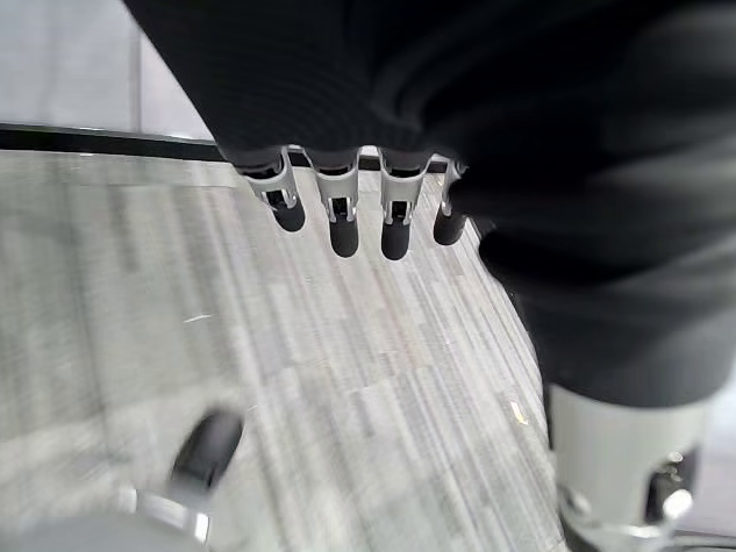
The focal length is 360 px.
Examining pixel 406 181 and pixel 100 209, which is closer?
pixel 406 181

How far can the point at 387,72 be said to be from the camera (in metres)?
0.062

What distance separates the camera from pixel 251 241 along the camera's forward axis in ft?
2.375

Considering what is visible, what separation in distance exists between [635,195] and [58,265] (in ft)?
2.326

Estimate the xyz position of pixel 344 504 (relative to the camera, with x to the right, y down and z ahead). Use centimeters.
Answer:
(-4.0, 38.7, 59.8)

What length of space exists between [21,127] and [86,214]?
171 millimetres

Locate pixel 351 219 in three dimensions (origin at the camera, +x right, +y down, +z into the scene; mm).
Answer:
(-8, -28, 181)

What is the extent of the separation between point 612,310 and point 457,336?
0.866 meters

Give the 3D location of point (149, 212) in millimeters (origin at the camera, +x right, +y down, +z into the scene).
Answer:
(-380, -110, 654)

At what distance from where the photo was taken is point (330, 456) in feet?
2.039

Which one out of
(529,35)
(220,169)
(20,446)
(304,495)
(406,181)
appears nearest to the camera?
(529,35)

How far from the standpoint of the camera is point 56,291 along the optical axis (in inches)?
21.31

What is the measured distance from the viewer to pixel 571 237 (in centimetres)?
6.1

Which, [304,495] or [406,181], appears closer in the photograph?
[406,181]

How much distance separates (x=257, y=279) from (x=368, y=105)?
65.9cm

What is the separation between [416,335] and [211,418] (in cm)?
46.3

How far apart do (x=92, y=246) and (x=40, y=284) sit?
0.086m

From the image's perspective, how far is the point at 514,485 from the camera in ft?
2.615

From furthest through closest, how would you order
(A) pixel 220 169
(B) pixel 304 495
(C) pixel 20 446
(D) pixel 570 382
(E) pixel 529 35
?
(A) pixel 220 169 → (B) pixel 304 495 → (C) pixel 20 446 → (D) pixel 570 382 → (E) pixel 529 35

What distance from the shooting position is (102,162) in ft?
2.163

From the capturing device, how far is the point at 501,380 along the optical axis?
0.906 metres

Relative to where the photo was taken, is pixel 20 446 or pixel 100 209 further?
pixel 100 209

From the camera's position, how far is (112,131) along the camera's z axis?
0.672 meters
